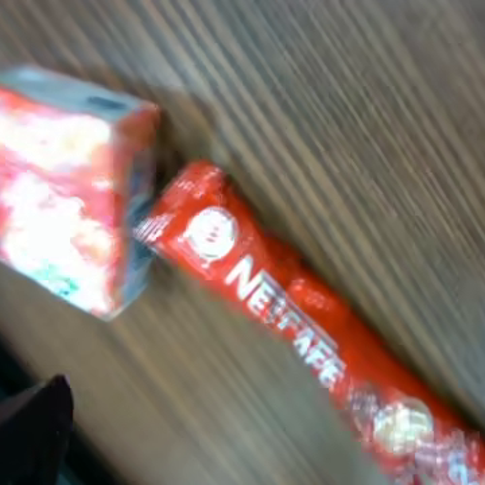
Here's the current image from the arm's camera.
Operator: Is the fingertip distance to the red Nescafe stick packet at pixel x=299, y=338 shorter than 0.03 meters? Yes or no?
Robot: No.
